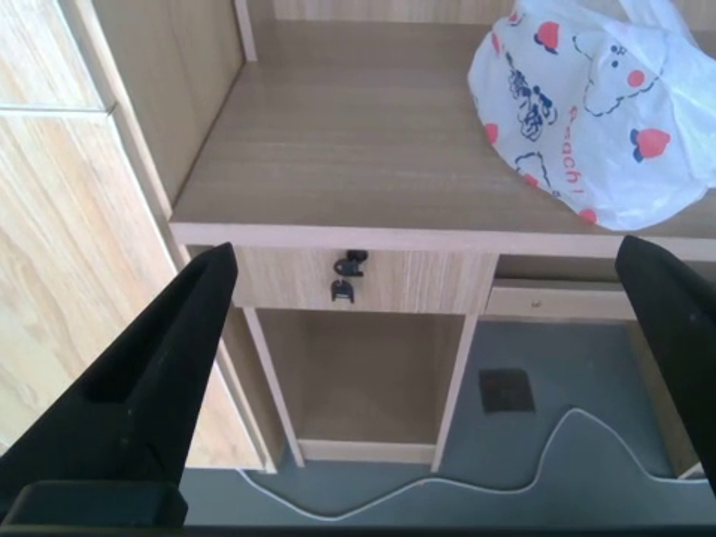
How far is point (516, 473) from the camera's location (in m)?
0.980

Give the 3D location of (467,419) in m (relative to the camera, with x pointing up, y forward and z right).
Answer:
(-0.334, 1.050, 0.241)

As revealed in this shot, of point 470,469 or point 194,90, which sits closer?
point 194,90

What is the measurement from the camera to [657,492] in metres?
0.946

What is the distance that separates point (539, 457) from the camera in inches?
39.25

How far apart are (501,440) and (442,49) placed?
778mm

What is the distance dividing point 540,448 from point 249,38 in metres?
0.936

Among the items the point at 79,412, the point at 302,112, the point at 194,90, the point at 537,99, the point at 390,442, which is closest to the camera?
the point at 79,412

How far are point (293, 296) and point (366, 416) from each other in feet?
1.556

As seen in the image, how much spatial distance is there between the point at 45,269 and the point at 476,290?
466mm

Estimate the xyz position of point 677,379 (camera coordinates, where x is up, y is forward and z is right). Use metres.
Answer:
(-0.024, 0.100, 0.068)

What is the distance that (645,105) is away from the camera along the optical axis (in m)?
0.355

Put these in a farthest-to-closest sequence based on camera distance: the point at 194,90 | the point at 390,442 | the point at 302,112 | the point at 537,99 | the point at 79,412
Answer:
the point at 390,442 > the point at 302,112 > the point at 194,90 > the point at 537,99 > the point at 79,412

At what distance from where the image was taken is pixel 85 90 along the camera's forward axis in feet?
1.252

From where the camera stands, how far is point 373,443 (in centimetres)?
91.4

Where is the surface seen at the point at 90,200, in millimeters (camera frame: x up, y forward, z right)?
(62, 460, -246)

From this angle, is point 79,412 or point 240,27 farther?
point 240,27

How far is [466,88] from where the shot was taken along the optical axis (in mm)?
623

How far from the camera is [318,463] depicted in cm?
100.3

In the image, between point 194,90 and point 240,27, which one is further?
point 240,27

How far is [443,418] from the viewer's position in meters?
0.797

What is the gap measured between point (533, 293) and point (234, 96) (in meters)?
0.431

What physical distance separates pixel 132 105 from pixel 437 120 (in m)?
0.331
